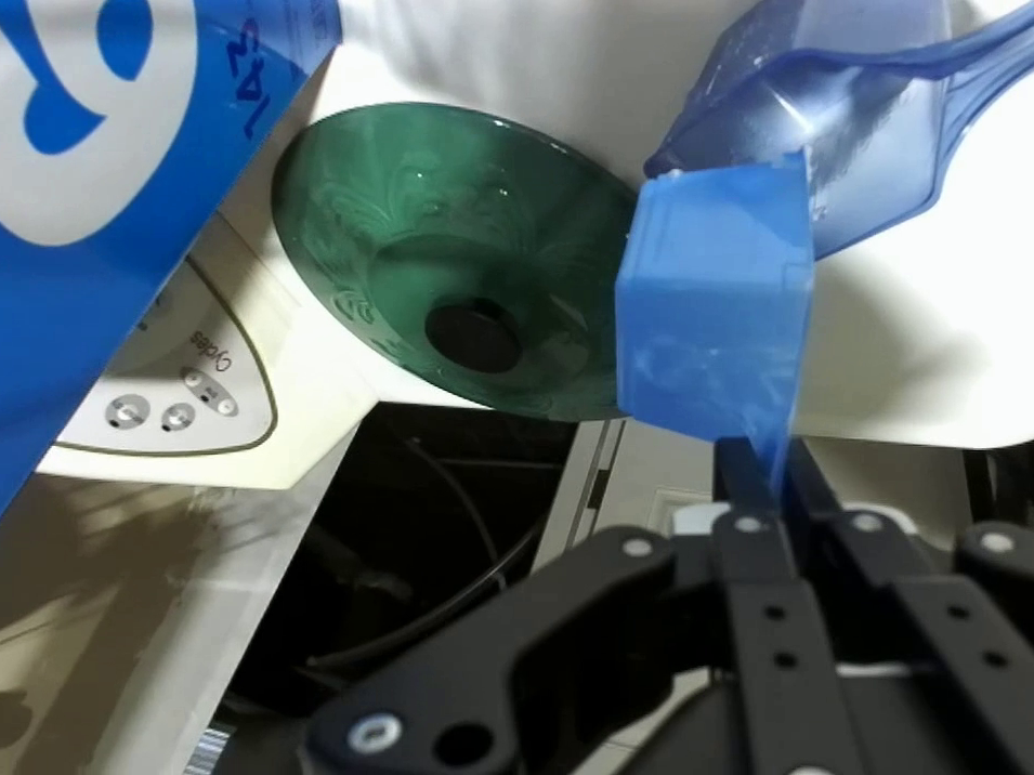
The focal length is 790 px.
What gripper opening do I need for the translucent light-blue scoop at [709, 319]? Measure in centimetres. I'd estimate 3.9 centimetres.
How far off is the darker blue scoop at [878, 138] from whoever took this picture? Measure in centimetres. The camera is 22.1 centimetres from the darker blue scoop at [878, 138].
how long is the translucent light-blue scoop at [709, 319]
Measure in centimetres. I'd say 6.2 centimetres.
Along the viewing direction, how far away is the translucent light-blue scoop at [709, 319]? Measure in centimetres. Its depth is about 15.7 centimetres.
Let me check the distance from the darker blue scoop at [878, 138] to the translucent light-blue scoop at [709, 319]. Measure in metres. It comes to 0.100 metres.
